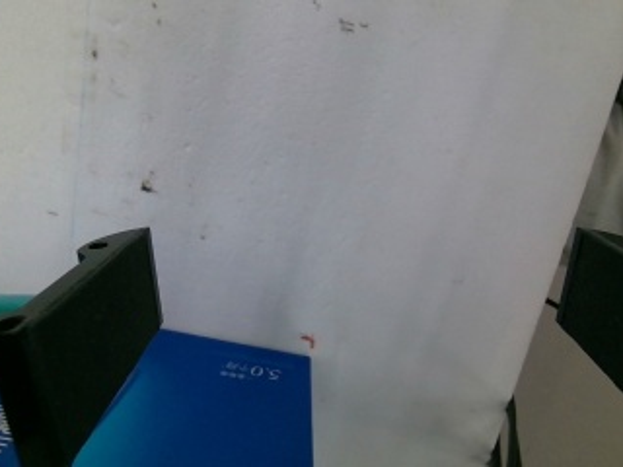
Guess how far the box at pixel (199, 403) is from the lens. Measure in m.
0.210 m.

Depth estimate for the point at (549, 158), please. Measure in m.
0.249 m.

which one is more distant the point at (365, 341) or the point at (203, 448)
The point at (365, 341).

